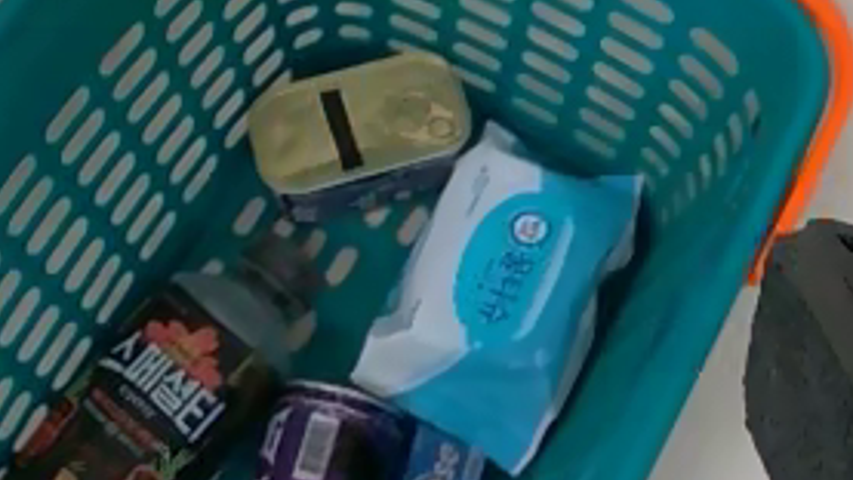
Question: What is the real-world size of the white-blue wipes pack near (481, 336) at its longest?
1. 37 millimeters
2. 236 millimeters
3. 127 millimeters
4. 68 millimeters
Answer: 3. 127 millimeters

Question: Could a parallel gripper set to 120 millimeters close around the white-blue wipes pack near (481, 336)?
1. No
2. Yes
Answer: 2. Yes

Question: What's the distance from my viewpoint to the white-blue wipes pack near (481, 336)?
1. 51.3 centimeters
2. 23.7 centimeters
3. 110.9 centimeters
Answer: 1. 51.3 centimeters

